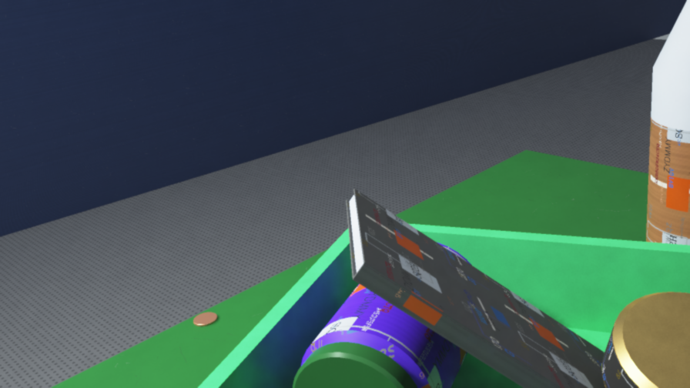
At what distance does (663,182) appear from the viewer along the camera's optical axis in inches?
21.86

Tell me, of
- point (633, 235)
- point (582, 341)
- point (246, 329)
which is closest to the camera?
point (582, 341)

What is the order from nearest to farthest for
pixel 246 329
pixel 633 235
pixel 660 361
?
1. pixel 660 361
2. pixel 246 329
3. pixel 633 235

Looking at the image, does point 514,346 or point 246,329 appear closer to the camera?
point 514,346

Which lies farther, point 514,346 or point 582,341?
point 582,341

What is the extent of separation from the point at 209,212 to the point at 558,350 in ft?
8.430

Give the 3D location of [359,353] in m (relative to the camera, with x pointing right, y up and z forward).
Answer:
(0.008, -0.091, 0.431)

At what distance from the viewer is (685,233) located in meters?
0.553

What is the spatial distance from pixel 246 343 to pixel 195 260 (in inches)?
83.39

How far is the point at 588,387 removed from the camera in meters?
0.403

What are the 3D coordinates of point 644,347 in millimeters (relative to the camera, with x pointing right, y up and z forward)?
(153, -79, 388)

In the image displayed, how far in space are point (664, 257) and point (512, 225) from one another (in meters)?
0.243

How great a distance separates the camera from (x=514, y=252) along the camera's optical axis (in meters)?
0.574

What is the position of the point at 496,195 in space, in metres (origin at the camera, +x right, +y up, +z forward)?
(0.168, -0.001, 0.840)

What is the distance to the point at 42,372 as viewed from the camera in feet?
6.604

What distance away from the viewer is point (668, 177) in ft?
1.802

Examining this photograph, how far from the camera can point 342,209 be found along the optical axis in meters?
2.813

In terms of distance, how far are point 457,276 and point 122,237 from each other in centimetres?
251.2

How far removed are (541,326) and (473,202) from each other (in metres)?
0.368

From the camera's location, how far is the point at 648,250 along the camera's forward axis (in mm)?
531

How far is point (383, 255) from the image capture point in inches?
15.12

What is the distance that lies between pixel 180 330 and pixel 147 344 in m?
0.030

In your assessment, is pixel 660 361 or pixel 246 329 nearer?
pixel 660 361
